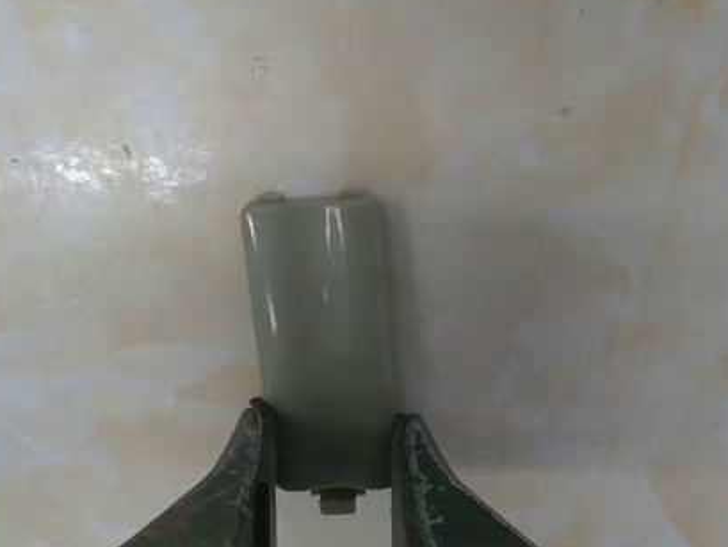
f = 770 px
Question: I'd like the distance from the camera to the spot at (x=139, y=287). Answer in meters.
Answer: That's 0.137 m.

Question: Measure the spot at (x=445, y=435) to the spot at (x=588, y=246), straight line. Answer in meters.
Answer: Just about 0.046 m.

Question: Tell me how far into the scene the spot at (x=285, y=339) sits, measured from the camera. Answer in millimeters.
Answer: 132 mm from the camera.

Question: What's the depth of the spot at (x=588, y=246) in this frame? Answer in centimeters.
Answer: Around 13.5 cm.

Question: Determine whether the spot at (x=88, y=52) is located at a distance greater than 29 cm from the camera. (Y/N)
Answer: N

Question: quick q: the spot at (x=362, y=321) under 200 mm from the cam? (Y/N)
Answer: Y

